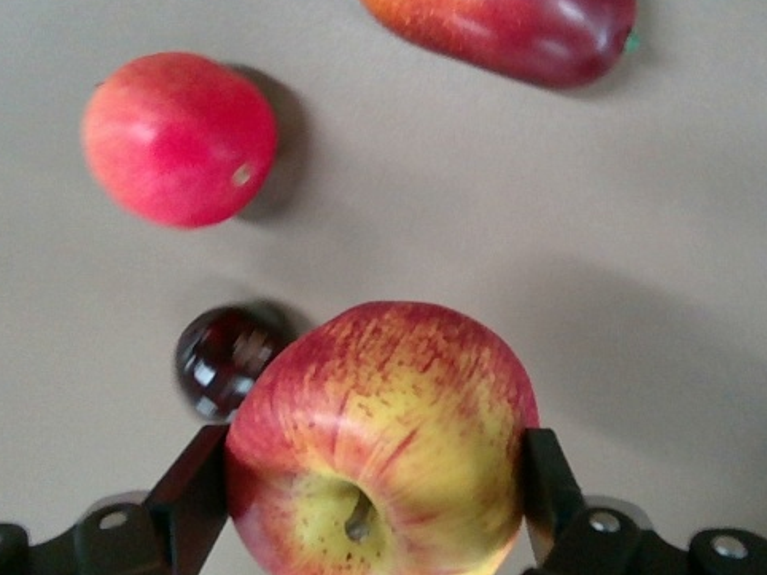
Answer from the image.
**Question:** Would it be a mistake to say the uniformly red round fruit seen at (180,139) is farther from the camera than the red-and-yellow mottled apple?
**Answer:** No.

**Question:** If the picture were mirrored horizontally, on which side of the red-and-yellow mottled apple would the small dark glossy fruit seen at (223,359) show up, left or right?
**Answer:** Right.

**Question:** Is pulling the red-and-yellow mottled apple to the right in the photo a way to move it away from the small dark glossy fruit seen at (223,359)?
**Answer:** Yes.

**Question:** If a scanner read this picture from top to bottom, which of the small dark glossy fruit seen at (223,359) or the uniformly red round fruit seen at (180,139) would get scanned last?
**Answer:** The small dark glossy fruit.

